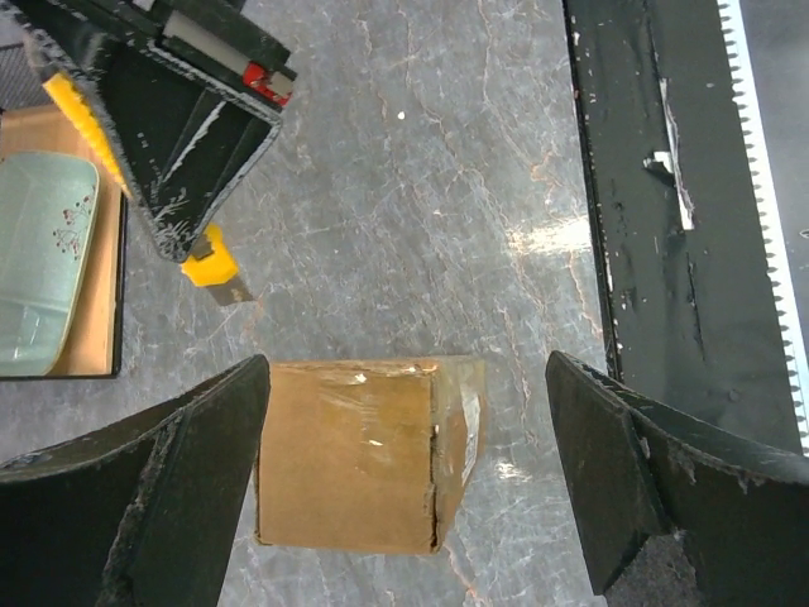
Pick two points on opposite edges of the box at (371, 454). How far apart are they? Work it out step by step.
Real span: about 6.9 cm
Edge pixels: (371, 362), (371, 550)
Span in pixels = 550 - 362 = 188 px
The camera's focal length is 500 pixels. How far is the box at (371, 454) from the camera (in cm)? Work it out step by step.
Depth = focal length * real span / span in pixels = 500 * 6.9 / 188 = 18.4 cm
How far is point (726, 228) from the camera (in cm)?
37.6
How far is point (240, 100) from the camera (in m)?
0.180
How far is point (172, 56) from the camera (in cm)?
16.0
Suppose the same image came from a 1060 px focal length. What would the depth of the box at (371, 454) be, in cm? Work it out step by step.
Depth = focal length * real span / span in pixels = 1060 * 6.9 / 188 = 38.9 cm
